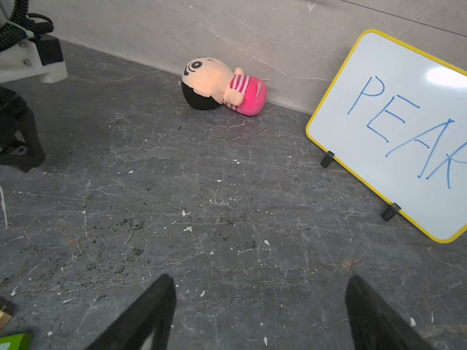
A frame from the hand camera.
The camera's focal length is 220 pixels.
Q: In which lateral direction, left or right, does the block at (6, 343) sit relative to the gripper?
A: left
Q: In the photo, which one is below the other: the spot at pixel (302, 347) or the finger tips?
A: the spot at pixel (302, 347)
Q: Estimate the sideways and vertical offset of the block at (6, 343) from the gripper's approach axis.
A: left 22.9 cm, then down 13.8 cm
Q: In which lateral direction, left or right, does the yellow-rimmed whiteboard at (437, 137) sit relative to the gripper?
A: right
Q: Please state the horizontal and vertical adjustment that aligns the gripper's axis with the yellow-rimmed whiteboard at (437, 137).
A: right 26.4 cm, then down 4.1 cm
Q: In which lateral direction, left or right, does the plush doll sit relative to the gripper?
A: left
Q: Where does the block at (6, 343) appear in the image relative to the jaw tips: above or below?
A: below
